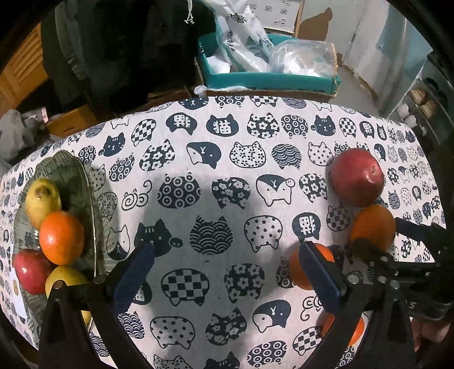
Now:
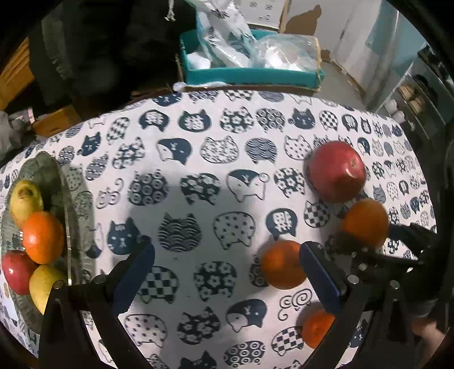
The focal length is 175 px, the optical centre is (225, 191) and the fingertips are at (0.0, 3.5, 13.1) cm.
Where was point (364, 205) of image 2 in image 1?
[375, 210]
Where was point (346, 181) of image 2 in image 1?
[366, 187]
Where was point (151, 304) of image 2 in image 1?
[180, 306]
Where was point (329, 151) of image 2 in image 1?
[350, 158]
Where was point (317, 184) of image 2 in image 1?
[338, 190]
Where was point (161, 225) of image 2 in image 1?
[193, 228]
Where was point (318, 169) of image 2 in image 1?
[339, 175]
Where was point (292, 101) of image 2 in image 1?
[314, 108]
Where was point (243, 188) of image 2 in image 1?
[271, 193]
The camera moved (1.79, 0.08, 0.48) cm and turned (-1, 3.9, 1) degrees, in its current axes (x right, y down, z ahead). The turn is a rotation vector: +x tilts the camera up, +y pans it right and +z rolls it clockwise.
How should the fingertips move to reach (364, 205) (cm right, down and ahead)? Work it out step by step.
Match in image 1: (375, 210)
Lens distortion: too large to triangulate
Depth ≈ 13.7 cm
Right of the camera ≈ 14.2 cm
Down from the camera ≈ 1.4 cm
Offset = (right, down, depth) − fingertips = (14.2, 1.4, 13.7) − (0.0, 3.5, 13.1) = (14.2, -2.1, 0.6) cm
If I closed now, would that point be between the fingertips? no
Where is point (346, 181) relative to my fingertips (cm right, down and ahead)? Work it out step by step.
Match in image 1: (366, 187)
Lens distortion: too large to triangulate
Depth ≈ 14.6 cm
Right of the camera ≈ 12.2 cm
Down from the camera ≈ -1.0 cm
Offset = (right, down, depth) − fingertips = (12.2, -1.0, 14.6) − (0.0, 3.5, 13.1) = (12.2, -4.5, 1.5) cm
If I closed now, would that point be between the fingertips? no
